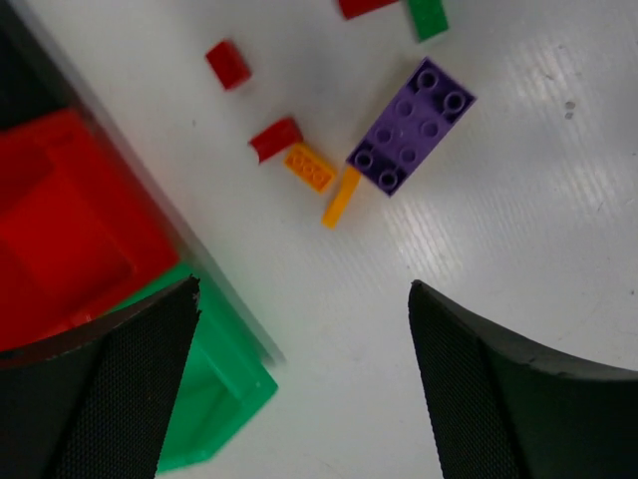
In image coordinates, is the end effector's position right of the purple brick at <431, 102>? Reply YES or NO. Answer: NO
In the picture, is the yellow brick at <304, 162> further left or further right than the purple brick at <431, 102>? Answer: left
